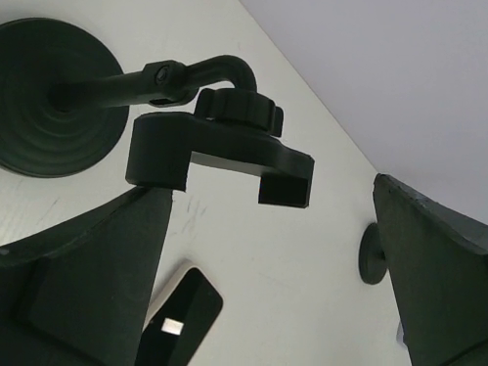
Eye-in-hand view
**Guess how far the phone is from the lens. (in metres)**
~0.37 m.

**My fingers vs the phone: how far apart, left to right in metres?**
Left 0.09 m.

